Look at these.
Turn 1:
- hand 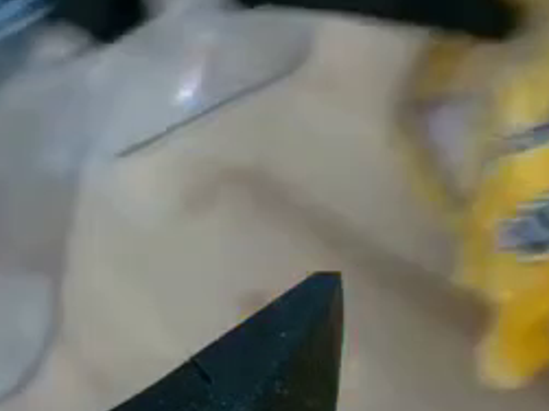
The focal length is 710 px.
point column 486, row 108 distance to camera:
191 mm
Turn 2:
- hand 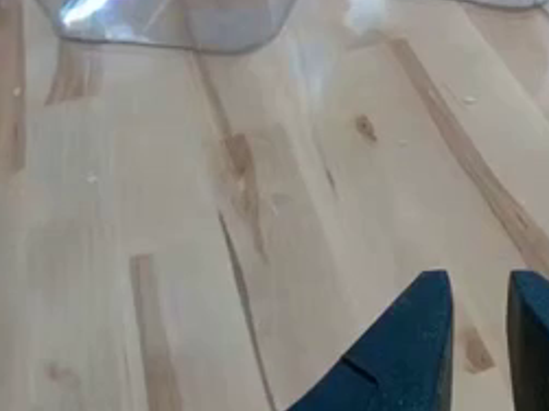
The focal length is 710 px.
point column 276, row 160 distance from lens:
372 mm
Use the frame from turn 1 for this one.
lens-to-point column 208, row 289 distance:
327 mm
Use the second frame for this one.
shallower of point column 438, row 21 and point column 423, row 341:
point column 423, row 341
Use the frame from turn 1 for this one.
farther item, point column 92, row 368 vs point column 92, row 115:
point column 92, row 115
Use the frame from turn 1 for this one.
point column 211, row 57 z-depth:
428 mm
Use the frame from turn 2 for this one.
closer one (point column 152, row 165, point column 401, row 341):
point column 401, row 341
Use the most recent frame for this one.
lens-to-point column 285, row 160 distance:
371 mm
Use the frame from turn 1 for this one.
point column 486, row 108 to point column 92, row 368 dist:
232 mm
